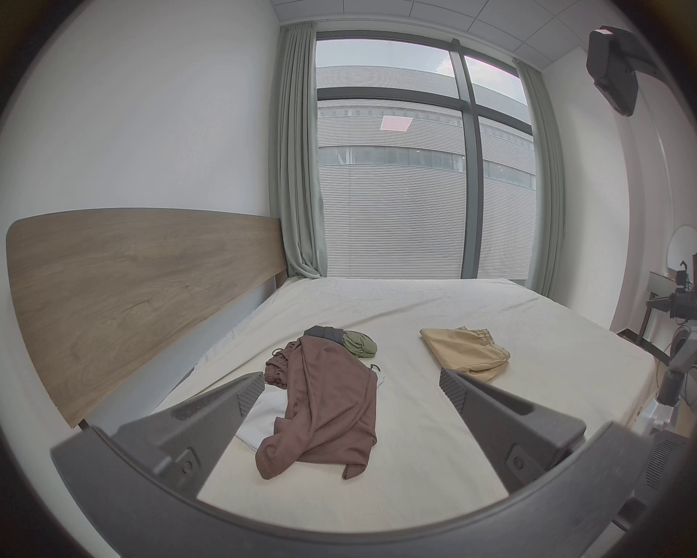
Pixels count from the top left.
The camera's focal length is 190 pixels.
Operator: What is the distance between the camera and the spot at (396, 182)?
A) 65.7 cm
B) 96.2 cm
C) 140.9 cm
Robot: C) 140.9 cm
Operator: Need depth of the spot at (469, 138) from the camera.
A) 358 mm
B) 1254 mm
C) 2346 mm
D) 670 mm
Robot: B) 1254 mm
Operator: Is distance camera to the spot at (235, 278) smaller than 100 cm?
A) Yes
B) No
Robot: A) Yes
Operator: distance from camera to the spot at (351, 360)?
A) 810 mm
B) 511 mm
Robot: B) 511 mm
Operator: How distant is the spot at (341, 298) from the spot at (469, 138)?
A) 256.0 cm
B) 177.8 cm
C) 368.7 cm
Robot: B) 177.8 cm
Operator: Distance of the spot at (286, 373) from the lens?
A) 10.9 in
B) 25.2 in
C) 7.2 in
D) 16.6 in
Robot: D) 16.6 in
